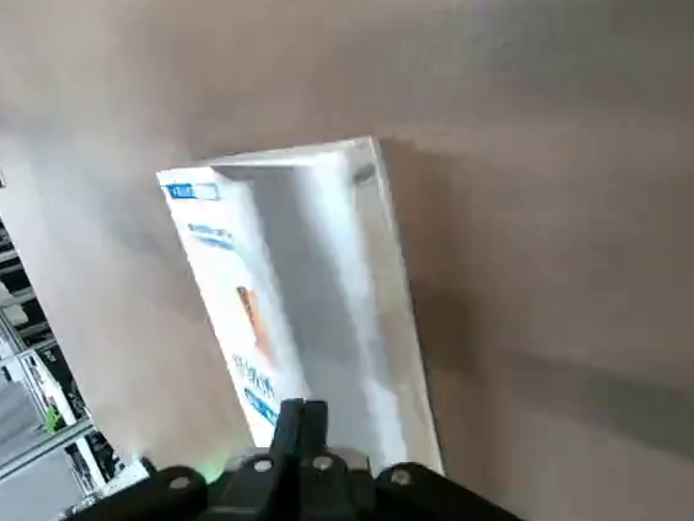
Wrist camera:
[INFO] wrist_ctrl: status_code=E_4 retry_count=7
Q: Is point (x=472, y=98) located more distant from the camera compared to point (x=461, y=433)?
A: no
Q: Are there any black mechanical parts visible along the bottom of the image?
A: Yes, black mechanical parts are visible along the bottom of the image.
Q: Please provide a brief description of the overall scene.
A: The photo shows a brownish surface with a flat, mostly white object lying on it at an angle, its glossy face reflecting light. Black gripper parts with visible screws appear at the bottom edge. At the lower left, beyond the edge of the surface, there is a cluttered area with metallic and white structures.
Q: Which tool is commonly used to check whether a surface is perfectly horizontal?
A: A spirit level
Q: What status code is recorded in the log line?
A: The recorded status code is E_4.
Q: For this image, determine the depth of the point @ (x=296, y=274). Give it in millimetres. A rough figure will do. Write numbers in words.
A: two hundred one millimetres
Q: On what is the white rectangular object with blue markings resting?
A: It is resting on a brownish, flat surface.
